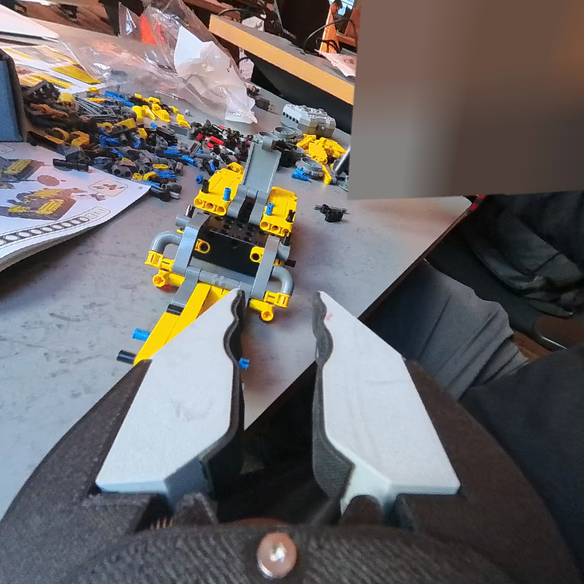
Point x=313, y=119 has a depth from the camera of 58.3cm.
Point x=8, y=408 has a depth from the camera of 12.1cm.
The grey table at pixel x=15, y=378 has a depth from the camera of 13.1cm.
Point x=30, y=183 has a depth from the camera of 23.6cm.
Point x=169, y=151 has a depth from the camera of 35.4cm.
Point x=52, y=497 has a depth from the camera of 5.6cm.
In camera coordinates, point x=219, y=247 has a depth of 22.3cm.
